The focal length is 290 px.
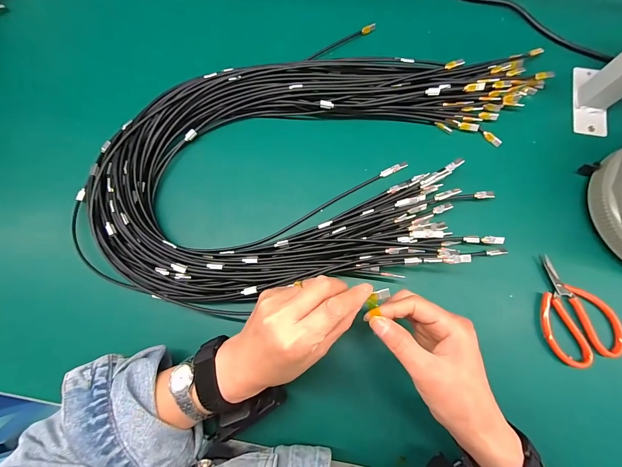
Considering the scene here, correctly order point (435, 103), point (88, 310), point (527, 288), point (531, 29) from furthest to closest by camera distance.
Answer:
point (88, 310), point (531, 29), point (435, 103), point (527, 288)

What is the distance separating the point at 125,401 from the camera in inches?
9.95

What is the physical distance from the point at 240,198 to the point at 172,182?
3.50 inches

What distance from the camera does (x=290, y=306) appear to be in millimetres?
215

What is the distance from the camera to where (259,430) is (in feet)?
0.98

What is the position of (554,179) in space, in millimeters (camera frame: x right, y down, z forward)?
(295, -65, 356)

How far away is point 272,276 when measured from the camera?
330 mm

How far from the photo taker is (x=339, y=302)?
8.57 inches

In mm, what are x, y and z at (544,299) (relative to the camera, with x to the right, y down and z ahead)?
(255, 72, 321)

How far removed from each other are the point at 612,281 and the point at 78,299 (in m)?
1.36

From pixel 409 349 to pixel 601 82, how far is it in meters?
0.40

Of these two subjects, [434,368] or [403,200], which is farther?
[403,200]

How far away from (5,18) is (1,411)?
0.99m

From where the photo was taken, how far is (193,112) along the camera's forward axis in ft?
1.27

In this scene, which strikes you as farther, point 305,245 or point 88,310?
point 88,310

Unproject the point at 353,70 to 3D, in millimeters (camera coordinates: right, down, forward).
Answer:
(56, -216, 392)

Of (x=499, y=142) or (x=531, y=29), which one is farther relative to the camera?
(x=531, y=29)

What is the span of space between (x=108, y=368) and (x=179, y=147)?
0.27 m

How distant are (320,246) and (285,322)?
0.448 feet

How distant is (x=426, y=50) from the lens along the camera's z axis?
424 millimetres

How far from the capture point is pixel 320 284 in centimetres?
21.9

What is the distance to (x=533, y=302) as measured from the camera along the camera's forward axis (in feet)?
1.07

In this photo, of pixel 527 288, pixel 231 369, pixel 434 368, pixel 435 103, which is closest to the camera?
pixel 434 368
